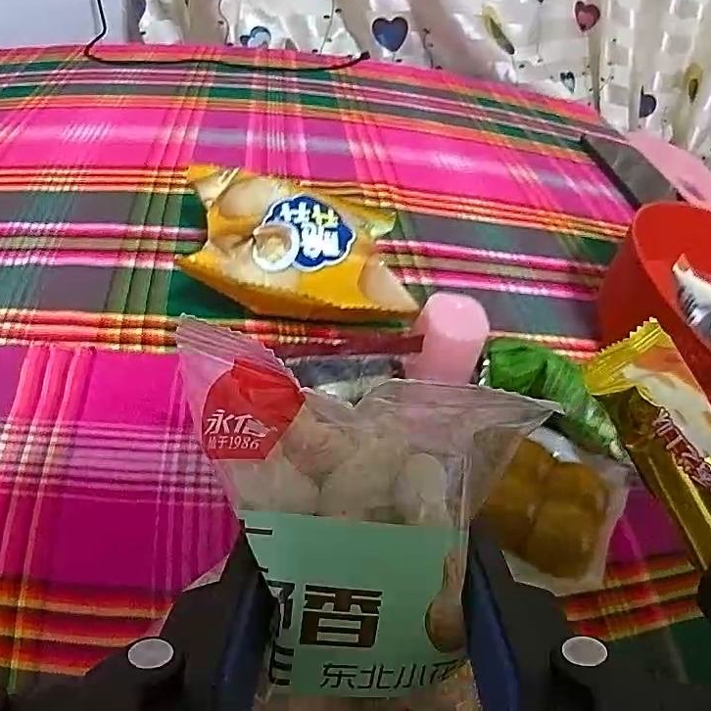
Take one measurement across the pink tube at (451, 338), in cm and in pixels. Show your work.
True size ≈ 2.7 cm
Endpoints: (416, 331), (484, 346)
Size in the image = √((484 - 416)² + (346 - 331)²) = 70 px
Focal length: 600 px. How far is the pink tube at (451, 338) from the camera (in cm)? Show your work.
Distance from the camera = focal length × true size / size in the image = 600 × 2.7 / 70 = 23.1 cm
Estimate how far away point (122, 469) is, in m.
0.202
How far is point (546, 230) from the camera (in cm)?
38.6
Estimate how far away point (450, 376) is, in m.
0.236
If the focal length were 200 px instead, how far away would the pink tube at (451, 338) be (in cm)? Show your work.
Distance from the camera = focal length × true size / size in the image = 200 × 2.7 / 70 = 7.7 cm
